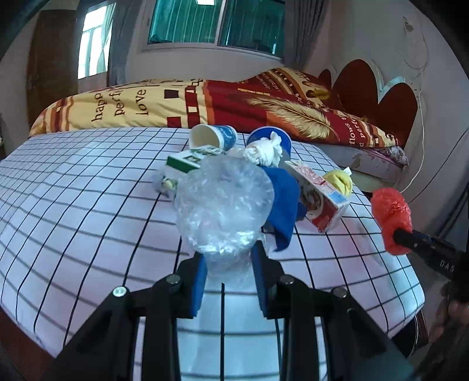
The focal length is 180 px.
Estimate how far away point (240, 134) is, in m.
0.48
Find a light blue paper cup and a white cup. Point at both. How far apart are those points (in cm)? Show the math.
Light blue paper cup: pixel (263, 131), depth ~ 28.9 cm
White cup: pixel (220, 137), depth ~ 29.8 cm
Gap in the image plane ~ 7.4 cm
Depth gap = 29.8 - 28.9 = 0.9 cm
Total distance = sqrt(gap in the image plane**2 + depth gap**2) = sqrt(7.4**2 + 0.9**2) = 7.5 cm
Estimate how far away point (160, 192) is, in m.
0.24
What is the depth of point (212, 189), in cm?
11.3
